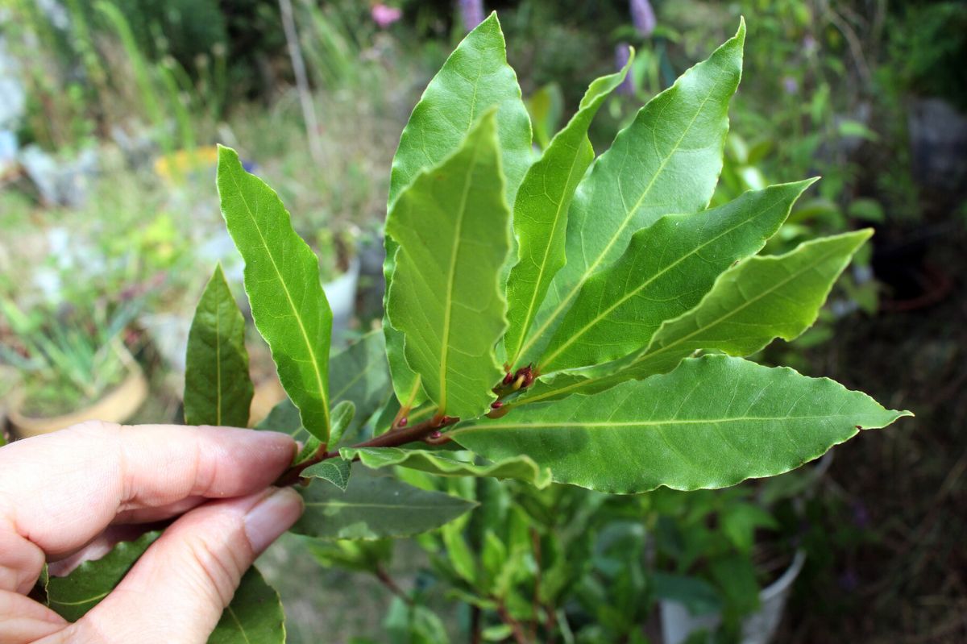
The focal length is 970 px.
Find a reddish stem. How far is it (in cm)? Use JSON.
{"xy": [377, 441], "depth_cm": 23.5}
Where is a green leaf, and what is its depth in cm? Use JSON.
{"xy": [682, 425], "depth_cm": 20.7}
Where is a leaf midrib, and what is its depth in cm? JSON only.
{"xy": [648, 422], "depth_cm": 21.0}
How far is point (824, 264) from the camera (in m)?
0.171
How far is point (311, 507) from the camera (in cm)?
26.6
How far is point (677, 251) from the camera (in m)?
0.204
